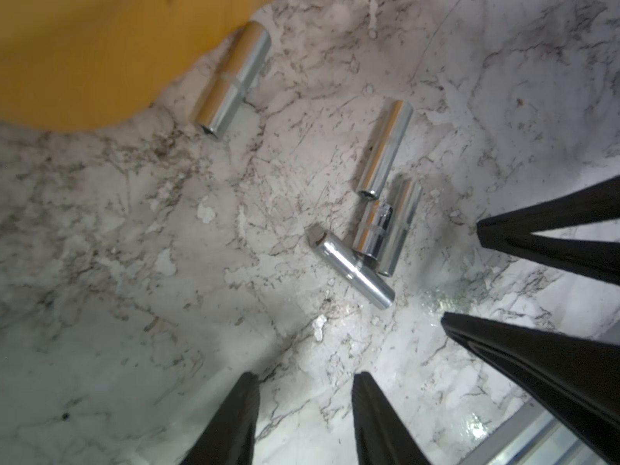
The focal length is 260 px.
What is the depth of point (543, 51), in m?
0.163
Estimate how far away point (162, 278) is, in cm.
10.1
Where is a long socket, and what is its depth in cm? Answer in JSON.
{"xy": [372, 183], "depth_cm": 11.7}
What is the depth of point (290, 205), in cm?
11.6
